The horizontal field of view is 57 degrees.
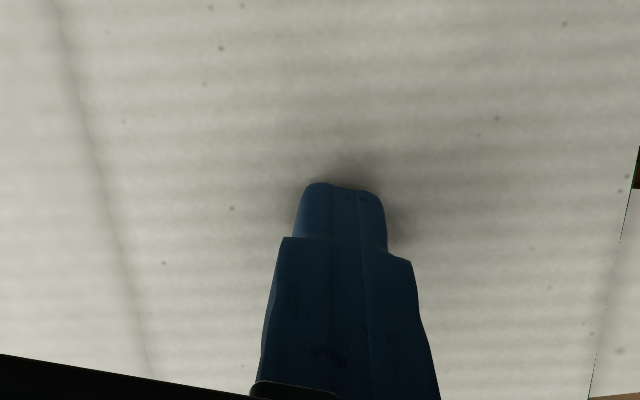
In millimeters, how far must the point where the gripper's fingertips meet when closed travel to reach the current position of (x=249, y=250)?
25

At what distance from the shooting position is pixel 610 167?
5.66 inches

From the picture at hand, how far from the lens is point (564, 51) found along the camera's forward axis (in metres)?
0.131

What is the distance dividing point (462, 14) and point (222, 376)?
0.123 meters

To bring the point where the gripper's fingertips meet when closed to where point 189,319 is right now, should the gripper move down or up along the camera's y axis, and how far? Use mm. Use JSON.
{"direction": "down", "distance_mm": 29}

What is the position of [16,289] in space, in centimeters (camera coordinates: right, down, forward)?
(-8.6, 2.5, 16.6)

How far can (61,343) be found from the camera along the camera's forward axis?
0.175m

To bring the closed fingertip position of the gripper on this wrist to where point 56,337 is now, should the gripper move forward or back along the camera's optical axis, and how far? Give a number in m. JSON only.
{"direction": "forward", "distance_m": 0.021}

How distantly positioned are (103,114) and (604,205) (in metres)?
0.126

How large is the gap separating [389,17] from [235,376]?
0.114 metres

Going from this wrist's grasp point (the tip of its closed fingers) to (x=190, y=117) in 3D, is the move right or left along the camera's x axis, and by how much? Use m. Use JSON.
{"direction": "left", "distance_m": 0.035}

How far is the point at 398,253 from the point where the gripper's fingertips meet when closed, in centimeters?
2.0

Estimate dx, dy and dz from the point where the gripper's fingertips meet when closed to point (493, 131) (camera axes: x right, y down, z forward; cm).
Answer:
(3.7, -2.2, -1.2)

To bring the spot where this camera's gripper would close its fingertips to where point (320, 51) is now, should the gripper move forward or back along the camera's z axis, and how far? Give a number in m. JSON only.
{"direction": "back", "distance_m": 0.020}

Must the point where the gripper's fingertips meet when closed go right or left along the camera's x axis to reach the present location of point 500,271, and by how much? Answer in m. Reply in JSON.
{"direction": "right", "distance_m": 0.045}

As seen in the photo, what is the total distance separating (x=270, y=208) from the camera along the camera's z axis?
15.2cm

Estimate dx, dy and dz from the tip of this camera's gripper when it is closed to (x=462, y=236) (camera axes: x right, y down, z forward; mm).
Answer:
(33, 4, 1)

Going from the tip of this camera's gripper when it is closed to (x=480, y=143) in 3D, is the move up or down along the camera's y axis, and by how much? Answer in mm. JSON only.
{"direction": "up", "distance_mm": 19}

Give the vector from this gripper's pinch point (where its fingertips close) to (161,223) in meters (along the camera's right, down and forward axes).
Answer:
(-0.046, 0.001, 0.002)

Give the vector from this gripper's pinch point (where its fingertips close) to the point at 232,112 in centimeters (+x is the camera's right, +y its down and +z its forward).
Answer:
(-2.5, -2.6, -1.3)
